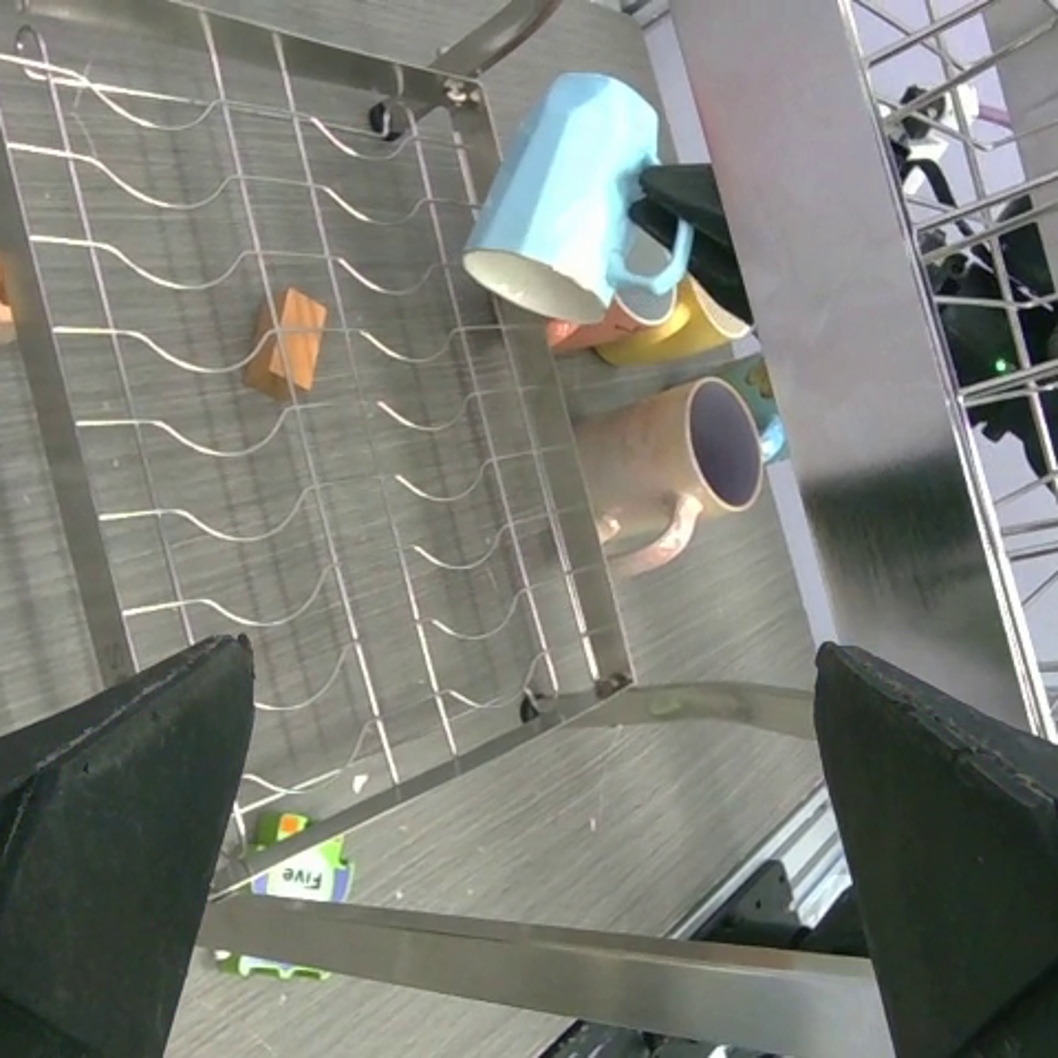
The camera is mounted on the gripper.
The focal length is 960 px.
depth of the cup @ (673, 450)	57.6 centimeters
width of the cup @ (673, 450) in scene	12.0 centimeters
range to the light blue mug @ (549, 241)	46.1 centimeters
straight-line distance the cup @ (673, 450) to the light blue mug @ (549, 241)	16.5 centimeters
